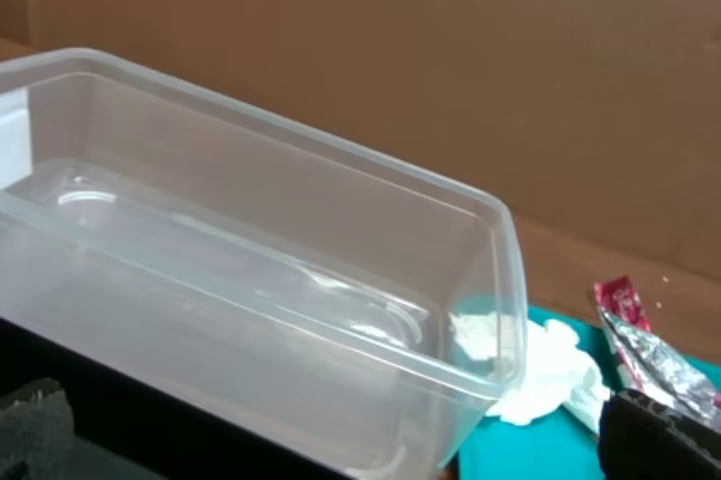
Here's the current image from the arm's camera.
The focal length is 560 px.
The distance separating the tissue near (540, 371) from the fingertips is 0.289m.
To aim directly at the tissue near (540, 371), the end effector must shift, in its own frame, down.
